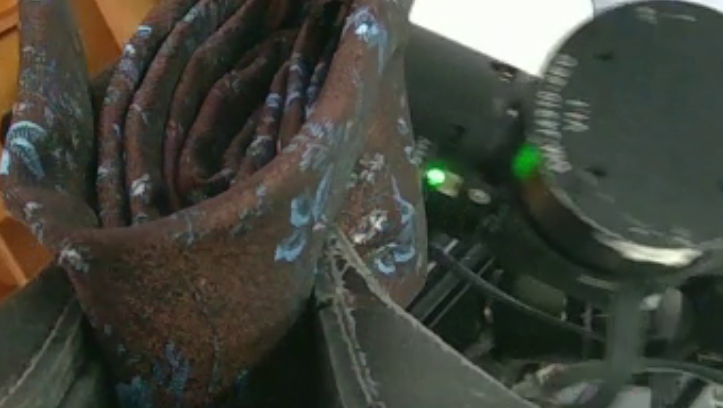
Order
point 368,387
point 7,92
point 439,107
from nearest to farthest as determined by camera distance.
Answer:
point 368,387 < point 439,107 < point 7,92

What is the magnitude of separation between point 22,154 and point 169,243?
28mm

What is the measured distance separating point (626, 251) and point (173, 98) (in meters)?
0.120

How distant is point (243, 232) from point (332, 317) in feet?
0.045

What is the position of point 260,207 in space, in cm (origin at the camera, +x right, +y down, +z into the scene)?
(-1.1, 0.0, 9.8)

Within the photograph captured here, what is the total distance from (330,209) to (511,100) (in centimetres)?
17.4

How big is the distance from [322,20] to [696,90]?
108 mm

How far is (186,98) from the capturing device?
13.0cm

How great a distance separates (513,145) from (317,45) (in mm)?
144

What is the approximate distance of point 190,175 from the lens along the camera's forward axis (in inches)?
4.77

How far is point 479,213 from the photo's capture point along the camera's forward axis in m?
0.277

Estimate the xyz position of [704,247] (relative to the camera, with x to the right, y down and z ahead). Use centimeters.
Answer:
(7.1, 0.9, 20.2)

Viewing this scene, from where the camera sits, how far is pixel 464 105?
270 millimetres

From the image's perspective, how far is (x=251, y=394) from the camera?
0.109 meters

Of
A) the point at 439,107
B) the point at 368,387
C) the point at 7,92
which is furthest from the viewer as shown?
the point at 7,92

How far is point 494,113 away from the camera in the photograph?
0.882 ft

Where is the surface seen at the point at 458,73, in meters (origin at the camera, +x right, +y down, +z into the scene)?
(0.028, -0.039, 0.273)

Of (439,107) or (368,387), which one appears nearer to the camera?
(368,387)

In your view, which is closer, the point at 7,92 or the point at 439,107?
the point at 439,107

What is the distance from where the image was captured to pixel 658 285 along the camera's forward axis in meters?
0.252

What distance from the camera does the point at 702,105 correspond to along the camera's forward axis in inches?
8.13

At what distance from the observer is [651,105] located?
0.207 m
